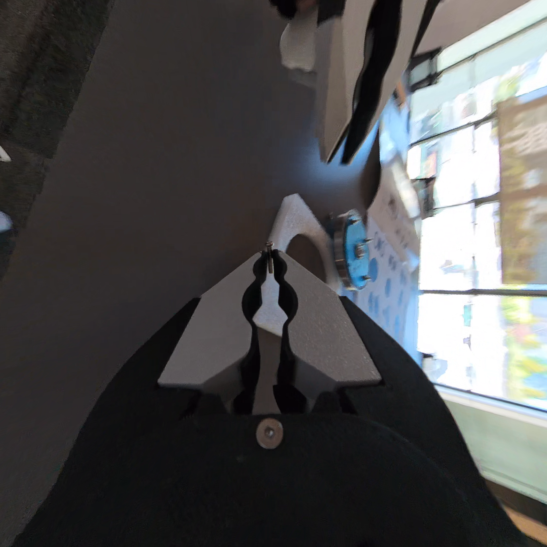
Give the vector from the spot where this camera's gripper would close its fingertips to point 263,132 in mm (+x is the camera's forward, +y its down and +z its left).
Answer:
(40, -106, 7)

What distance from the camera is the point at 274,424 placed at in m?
0.052

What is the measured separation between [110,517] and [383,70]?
0.696 ft

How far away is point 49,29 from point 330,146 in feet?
4.952

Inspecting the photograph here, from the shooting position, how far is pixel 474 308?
111.42 inches

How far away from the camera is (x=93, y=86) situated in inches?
4.31

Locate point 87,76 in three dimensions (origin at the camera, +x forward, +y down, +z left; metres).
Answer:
(0.108, -0.092, 0.087)

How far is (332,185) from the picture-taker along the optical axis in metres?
0.279

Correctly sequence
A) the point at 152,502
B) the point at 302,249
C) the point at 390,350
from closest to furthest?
the point at 152,502 → the point at 390,350 → the point at 302,249

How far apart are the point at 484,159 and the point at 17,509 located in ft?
14.894

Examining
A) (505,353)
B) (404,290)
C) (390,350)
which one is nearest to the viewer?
(390,350)

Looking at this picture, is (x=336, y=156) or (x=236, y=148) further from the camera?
(x=336, y=156)

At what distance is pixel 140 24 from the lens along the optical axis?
0.410ft

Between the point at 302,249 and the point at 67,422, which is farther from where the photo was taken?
the point at 302,249

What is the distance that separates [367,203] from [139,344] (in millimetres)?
359

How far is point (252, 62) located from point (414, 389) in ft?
0.796

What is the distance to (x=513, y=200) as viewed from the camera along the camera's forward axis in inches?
109.70

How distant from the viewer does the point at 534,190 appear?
2.678 metres

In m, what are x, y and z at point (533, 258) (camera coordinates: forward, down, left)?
(2.563, -0.170, -2.906)

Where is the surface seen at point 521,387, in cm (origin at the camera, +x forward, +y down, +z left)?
(243.7, 120.8, -263.0)

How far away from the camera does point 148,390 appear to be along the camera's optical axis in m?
0.062

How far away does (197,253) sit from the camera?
14.7 centimetres

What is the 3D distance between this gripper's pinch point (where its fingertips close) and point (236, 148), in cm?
8.7

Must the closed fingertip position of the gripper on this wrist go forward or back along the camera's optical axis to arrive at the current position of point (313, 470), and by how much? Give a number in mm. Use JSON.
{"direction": "back", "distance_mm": 108}

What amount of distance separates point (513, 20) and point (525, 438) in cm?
516.7

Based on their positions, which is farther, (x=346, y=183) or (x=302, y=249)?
(x=346, y=183)

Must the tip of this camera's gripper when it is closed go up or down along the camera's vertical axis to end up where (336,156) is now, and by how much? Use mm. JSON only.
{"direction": "up", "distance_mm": 134}
